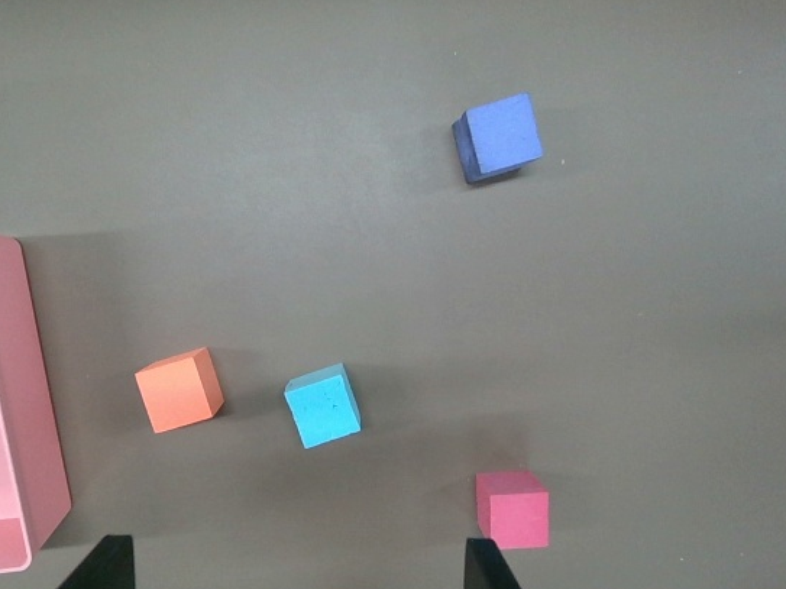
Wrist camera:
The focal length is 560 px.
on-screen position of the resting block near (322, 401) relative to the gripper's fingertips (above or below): above
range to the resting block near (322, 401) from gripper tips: 36.2 cm
